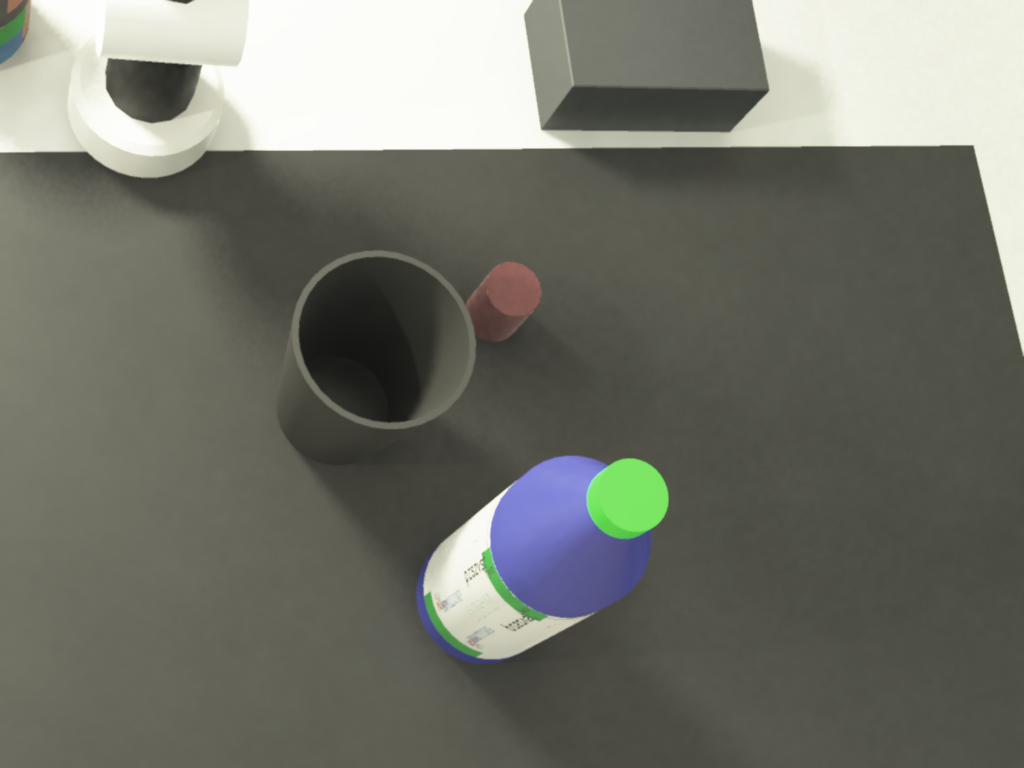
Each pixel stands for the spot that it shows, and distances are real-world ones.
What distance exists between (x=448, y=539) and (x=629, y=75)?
0.914 feet

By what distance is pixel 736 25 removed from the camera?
0.985m

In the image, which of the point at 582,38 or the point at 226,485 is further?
the point at 582,38

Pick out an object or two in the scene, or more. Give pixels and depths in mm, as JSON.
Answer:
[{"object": "bottle", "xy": [541, 557], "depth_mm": 736}, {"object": "cylinder", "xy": [503, 301], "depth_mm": 905}]

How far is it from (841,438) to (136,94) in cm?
43.0

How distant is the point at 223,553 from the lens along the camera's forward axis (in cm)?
86.2

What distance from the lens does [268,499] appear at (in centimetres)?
87.7

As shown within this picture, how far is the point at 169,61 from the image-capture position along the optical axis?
81.2 cm

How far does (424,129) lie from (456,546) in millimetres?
262

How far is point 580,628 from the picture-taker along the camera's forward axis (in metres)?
0.907

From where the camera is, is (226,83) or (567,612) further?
(226,83)

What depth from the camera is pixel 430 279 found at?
0.821 metres

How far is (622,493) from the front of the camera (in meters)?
0.700

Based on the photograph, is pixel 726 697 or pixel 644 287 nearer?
pixel 726 697

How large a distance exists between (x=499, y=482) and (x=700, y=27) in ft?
0.923

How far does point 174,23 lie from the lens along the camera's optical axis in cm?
78.7

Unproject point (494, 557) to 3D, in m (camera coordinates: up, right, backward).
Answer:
(-0.076, -0.008, -0.764)

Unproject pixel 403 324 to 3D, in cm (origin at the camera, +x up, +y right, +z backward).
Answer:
(2.9, -5.4, -86.2)
